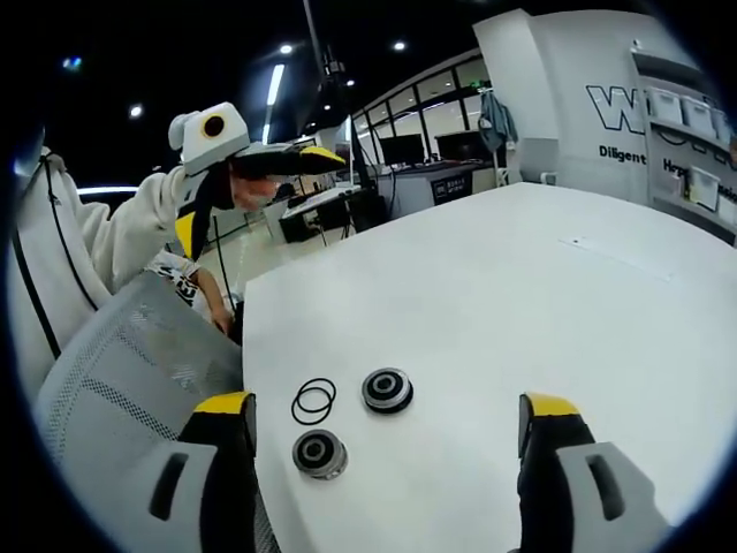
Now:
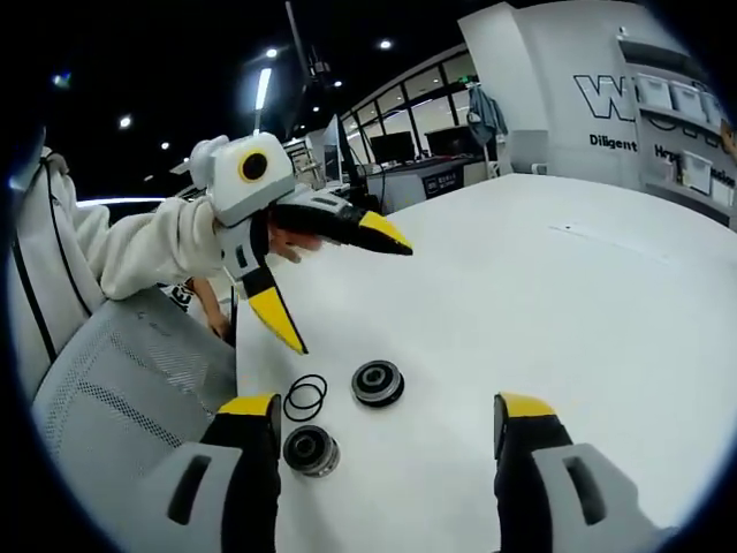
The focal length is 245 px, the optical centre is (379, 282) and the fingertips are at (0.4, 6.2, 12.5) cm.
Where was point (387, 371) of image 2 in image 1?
[397, 379]
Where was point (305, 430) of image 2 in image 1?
[314, 434]
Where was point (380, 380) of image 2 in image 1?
[390, 388]
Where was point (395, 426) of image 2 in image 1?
[404, 433]
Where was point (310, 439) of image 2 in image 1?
[319, 443]
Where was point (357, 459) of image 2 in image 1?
[366, 464]
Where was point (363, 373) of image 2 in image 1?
[373, 380]
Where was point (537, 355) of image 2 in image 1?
[543, 366]
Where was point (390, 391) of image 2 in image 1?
[400, 398]
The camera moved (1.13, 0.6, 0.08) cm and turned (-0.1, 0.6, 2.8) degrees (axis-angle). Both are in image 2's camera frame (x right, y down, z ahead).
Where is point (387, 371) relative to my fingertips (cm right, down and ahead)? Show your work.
Match in image 1: (397, 379)
Lens distortion: too large to triangulate
Depth by eye ≈ 19.6 cm
Right of the camera ≈ 0.6 cm
Down from the camera ≈ 7.4 cm
From the fingertips = (right, down, depth) − fingertips = (0.6, 7.4, 19.6) − (0.4, 6.2, 12.5) = (0.2, 1.2, 7.1) cm
Between the fingers? no
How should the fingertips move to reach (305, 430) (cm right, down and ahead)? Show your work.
Match in image 1: (314, 434)
Lens distortion: too large to triangulate
Depth by eye ≈ 16.0 cm
Right of the camera ≈ -5.8 cm
Down from the camera ≈ 11.5 cm
From the fingertips = (right, down, depth) − fingertips = (-5.8, 11.5, 16.0) − (0.4, 6.2, 12.5) = (-6.2, 5.3, 3.5) cm
Between the fingers? no
